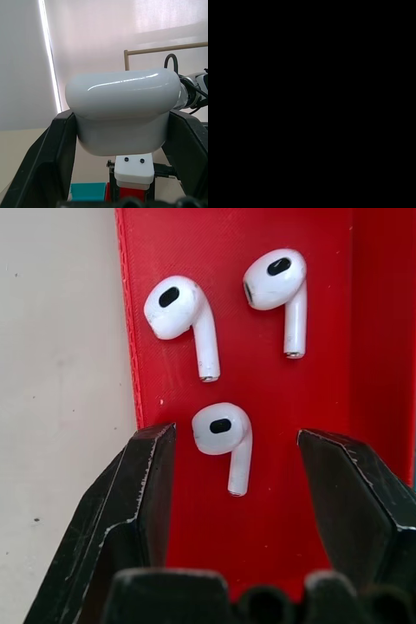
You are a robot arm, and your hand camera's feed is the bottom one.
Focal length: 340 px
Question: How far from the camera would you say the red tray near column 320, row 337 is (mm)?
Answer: 120

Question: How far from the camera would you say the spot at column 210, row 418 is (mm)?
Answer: 112

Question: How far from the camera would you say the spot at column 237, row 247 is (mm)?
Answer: 113

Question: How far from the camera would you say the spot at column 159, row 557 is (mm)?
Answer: 72

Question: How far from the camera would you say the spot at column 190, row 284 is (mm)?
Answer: 102

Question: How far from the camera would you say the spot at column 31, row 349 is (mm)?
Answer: 117

